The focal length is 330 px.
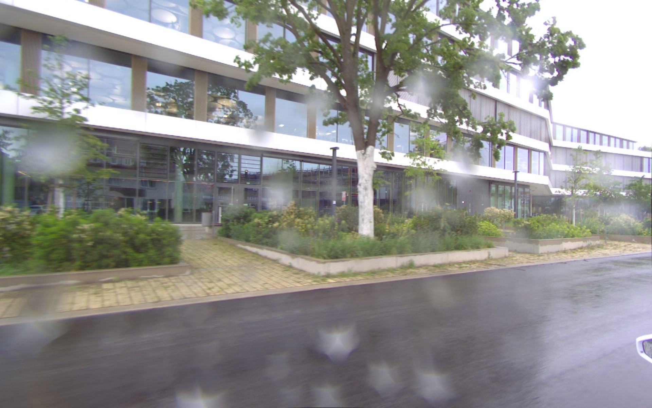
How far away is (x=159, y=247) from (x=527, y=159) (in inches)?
1831

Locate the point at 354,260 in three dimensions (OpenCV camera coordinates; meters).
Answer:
(0.57, 1.17, 7.48)

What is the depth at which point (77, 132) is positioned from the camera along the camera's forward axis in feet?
33.0

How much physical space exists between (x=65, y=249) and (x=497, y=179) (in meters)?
44.0

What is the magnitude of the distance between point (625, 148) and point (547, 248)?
77040 millimetres

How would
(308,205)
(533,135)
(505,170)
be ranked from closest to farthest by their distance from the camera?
(308,205) → (505,170) → (533,135)

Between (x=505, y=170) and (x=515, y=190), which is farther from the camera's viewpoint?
(x=515, y=190)

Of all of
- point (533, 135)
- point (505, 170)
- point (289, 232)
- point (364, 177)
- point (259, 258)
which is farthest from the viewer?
point (533, 135)

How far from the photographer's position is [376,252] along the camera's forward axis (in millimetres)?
8204

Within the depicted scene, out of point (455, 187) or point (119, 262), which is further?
point (455, 187)

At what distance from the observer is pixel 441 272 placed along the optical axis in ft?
25.3

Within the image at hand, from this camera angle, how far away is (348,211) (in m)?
14.1

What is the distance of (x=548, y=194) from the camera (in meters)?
65.1

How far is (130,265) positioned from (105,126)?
1585 centimetres

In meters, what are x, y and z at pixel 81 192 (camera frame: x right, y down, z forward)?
(-13.41, -0.71, 18.16)

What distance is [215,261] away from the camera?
7.99m

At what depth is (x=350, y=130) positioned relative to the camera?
11389 mm

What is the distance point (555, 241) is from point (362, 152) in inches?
348

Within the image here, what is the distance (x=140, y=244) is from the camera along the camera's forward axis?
267 inches

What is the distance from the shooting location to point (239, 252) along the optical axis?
9.33 meters

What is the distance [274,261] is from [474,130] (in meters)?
8.69

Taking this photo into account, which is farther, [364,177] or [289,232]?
[364,177]

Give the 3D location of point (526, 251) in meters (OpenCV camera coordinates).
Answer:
(7.27, 1.57, 12.26)
